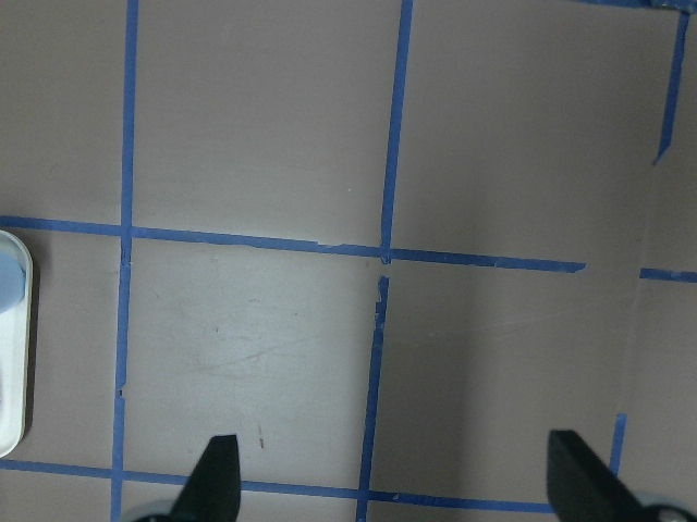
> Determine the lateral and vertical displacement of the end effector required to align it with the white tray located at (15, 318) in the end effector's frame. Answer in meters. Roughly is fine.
left by 0.32 m, down by 0.03 m
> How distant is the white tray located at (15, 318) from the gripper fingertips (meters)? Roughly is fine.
0.44 m
